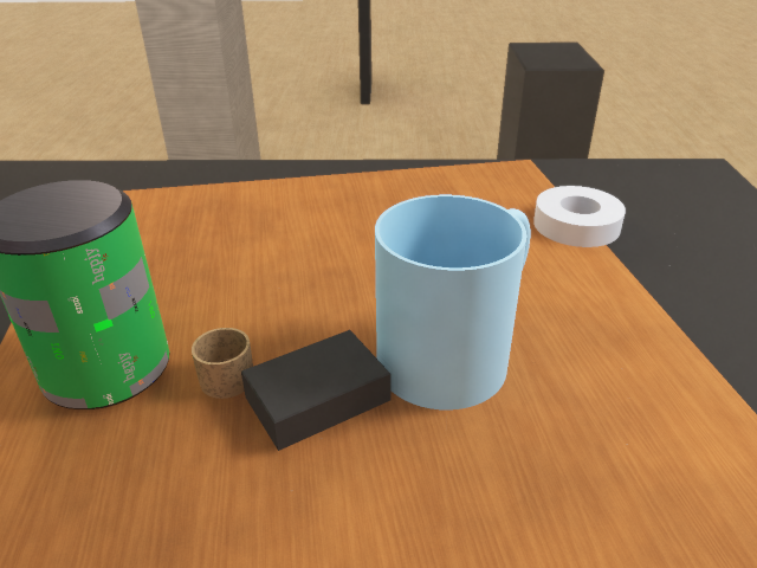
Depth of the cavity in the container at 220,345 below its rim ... 0.022 m
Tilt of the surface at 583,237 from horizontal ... 90°
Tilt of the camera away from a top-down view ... 55°
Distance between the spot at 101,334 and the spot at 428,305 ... 0.170 m
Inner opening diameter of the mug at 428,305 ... 0.075 m
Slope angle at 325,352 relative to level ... 0°
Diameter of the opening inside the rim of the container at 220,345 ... 0.029 m
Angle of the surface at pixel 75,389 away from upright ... 0°
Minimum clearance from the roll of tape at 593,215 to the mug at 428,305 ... 0.099 m
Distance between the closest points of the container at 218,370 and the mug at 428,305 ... 0.073 m
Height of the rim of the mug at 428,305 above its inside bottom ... 0.086 m
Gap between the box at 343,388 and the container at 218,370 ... 0.005 m
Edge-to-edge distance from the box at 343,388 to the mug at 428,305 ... 0.004 m
